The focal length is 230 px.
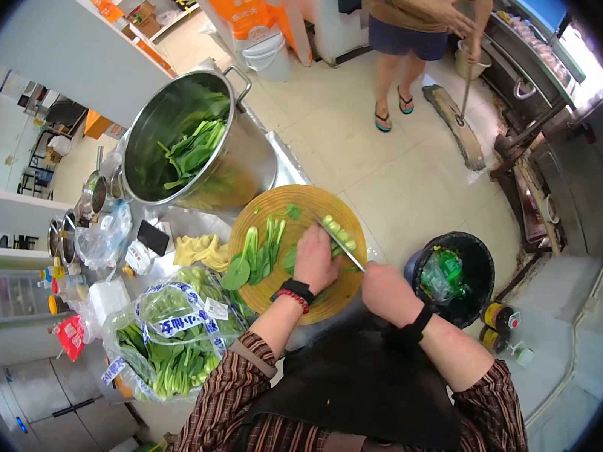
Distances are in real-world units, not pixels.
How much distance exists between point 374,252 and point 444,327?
1089 mm

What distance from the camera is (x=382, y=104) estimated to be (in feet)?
4.261

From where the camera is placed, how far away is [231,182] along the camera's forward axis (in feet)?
1.945

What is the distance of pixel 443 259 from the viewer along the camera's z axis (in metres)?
1.066

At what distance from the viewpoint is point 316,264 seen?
17.63 inches

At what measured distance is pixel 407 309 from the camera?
0.311 meters

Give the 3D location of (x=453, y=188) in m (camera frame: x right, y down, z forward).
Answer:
(1.015, -0.254, 1.282)

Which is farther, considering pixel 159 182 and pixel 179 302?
pixel 159 182

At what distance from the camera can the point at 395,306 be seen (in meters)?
0.322

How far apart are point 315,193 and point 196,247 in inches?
15.08

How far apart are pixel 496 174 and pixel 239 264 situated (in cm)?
173.3

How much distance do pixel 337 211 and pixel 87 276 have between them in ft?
4.185

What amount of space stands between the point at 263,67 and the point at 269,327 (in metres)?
1.656

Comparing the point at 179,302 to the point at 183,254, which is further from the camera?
the point at 183,254

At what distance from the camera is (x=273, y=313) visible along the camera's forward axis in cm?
39.0

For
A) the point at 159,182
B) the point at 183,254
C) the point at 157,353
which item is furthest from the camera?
the point at 183,254

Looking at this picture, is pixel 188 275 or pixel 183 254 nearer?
pixel 188 275

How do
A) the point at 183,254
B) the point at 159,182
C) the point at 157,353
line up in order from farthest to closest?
the point at 183,254 > the point at 159,182 > the point at 157,353

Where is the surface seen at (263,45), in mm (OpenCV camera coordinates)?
(-238, -1211, 1185)

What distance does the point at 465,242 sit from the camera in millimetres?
847

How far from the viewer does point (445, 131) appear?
127.6 centimetres

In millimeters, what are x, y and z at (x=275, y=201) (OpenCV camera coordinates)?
(-64, -61, 572)

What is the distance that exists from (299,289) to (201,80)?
2.434 ft
